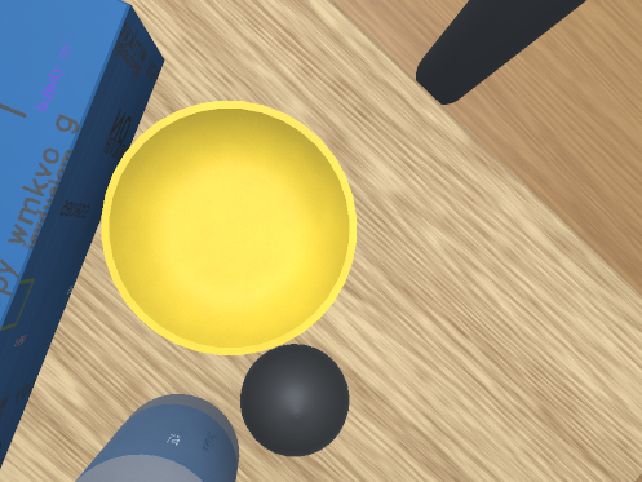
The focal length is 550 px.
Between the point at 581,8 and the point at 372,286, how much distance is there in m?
0.90

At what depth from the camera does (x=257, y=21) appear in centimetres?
23.6

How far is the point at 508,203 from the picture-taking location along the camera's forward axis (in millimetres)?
245

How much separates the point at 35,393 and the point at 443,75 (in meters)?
0.71

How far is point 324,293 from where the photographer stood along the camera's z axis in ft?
0.72

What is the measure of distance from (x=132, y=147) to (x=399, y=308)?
0.421 ft

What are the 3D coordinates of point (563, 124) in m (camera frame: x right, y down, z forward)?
(0.399, -0.191, 0.934)

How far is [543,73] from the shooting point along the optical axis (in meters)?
0.93

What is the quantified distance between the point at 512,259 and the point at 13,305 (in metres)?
0.20

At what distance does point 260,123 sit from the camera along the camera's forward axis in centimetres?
22.1

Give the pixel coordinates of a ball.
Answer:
(295, 399)

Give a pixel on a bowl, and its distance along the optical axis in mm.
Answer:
(229, 228), 231 mm

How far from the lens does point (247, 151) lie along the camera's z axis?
23.0cm

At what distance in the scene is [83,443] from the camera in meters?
0.23

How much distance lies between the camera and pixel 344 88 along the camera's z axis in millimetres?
239

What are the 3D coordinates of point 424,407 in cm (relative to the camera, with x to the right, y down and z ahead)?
(4.5, 7.3, 24.2)
